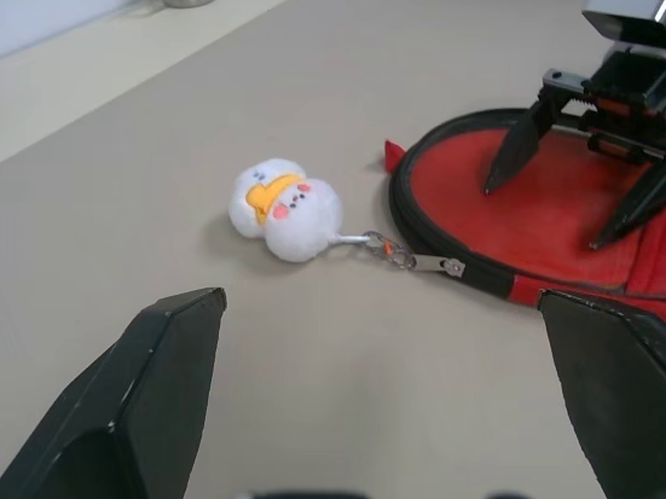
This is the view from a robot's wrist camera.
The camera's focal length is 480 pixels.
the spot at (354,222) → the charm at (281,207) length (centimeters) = 5.6
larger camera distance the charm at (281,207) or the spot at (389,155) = spot at (389,155)
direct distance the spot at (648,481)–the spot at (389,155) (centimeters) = 27.8
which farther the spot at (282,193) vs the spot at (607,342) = spot at (282,193)
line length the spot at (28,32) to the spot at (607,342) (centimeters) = 66.0
